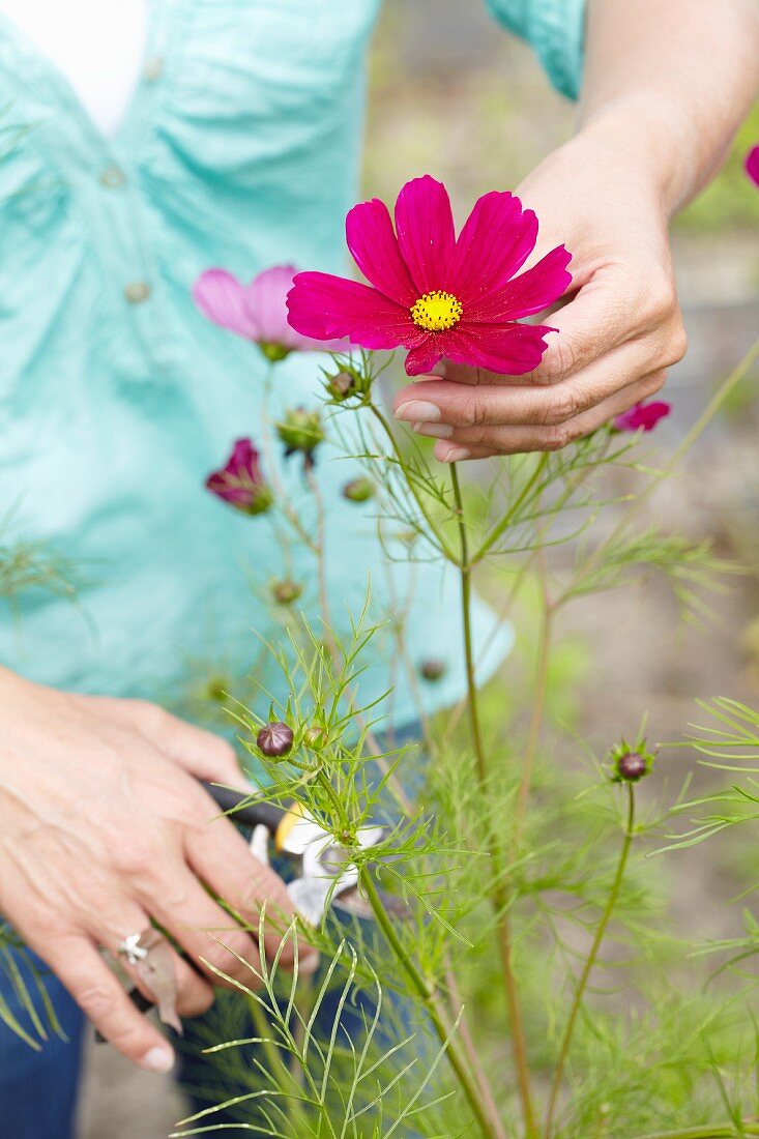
Q1. how far the pink cosmos flower at column 438, row 284 from the pink petal at column 349, row 314
Use a full sentence.
A1. The distance from the pink cosmos flower at column 438, row 284 to the pink petal at column 349, row 314 is 0.030 meters.

Q2. distance camera the pink petal at column 349, row 314
Use a full sentence.
A2. The camera is separated from the pink petal at column 349, row 314 by 0.502 meters.

Q3. In this picture, how far from the camera is the pink cosmos flower at column 438, row 284? Use a full sentence.
A3. The range from the camera to the pink cosmos flower at column 438, row 284 is 0.515 meters.

Q4. So how long's the pink petal at column 349, row 314? Use a full sentence.
A4. The length of the pink petal at column 349, row 314 is about 0.040 meters.

Q5. Actual length of the pink cosmos flower at column 438, row 284, please. Use a full sentence.
A5. The true length of the pink cosmos flower at column 438, row 284, not its pixel size, is 0.079 meters.

